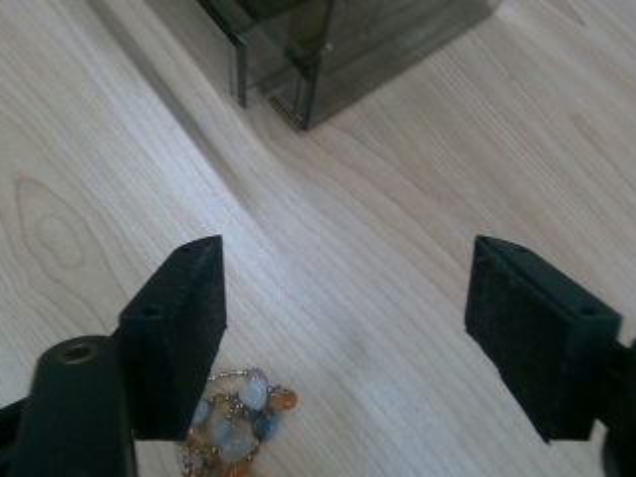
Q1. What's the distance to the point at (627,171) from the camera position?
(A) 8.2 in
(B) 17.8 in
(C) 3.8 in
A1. A

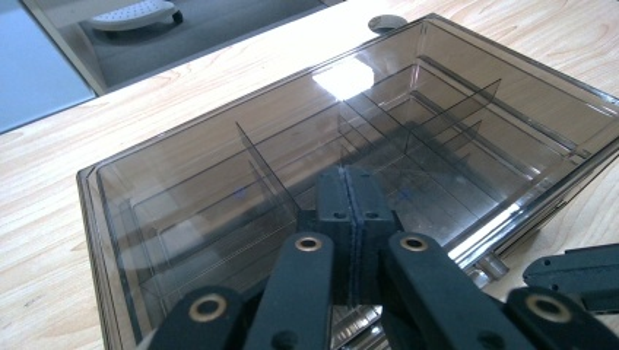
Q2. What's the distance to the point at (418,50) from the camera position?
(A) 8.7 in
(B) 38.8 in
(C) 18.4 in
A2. A

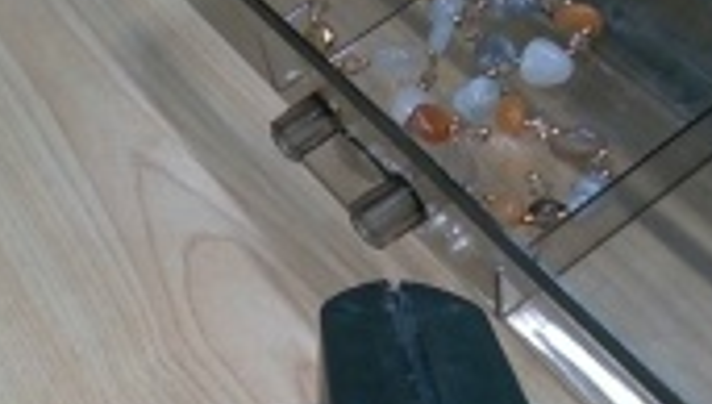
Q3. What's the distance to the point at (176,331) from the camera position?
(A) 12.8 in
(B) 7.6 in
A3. B

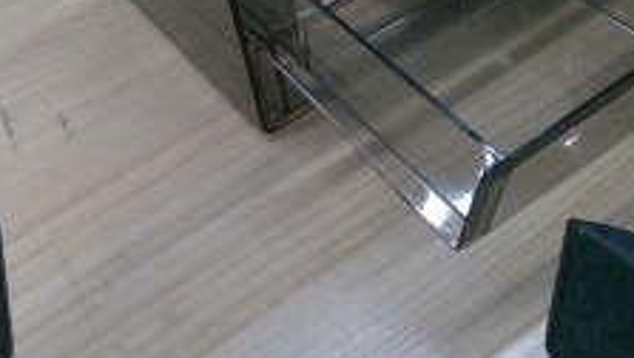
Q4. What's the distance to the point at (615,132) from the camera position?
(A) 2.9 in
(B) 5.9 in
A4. B

